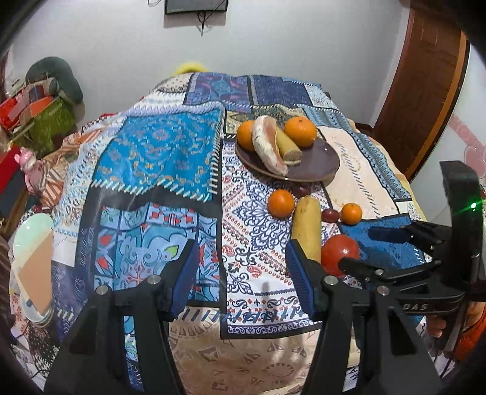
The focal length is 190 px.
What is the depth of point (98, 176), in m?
0.22
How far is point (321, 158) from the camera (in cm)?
33.5
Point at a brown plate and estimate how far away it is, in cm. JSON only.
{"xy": [319, 163], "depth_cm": 32.3}
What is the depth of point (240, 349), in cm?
13.0
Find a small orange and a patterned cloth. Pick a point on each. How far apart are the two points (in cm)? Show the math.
Small orange: at (281, 204), depth ≈ 23.6 cm
Patterned cloth: at (157, 176), depth ≈ 25.0 cm
Gap across the image ≈ 17.6 cm
Depth gap = 25.0 - 23.6 = 1.4 cm
Total distance = √(gap across the image² + depth gap²) = √(17.6² + 1.4²) = 17.7 cm
